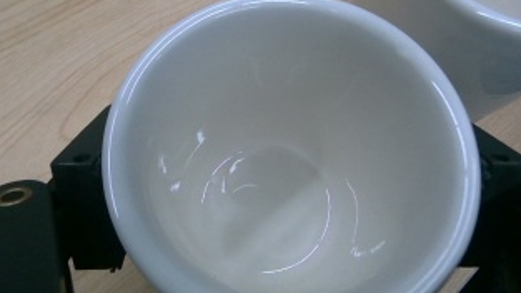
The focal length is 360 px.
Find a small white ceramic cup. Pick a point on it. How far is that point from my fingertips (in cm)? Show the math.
Where the fingertips would meet: pixel (265, 117), depth ≈ 10.8 cm
Small white ceramic cup: pixel (292, 162), depth ≈ 10.6 cm
Forward = object depth - fingertip depth = 10.6 - 10.8 = -0.2 cm
Right of the fingertips ≈ 0.8 cm
Down from the fingertips ≈ 1.3 cm
Distance = √(forward² + right² + down²) = √((-0.2)² + 0.8² + 1.3²) = 1.5 cm
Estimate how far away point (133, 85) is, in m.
0.079
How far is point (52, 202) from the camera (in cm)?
7.3
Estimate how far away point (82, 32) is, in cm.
15.0
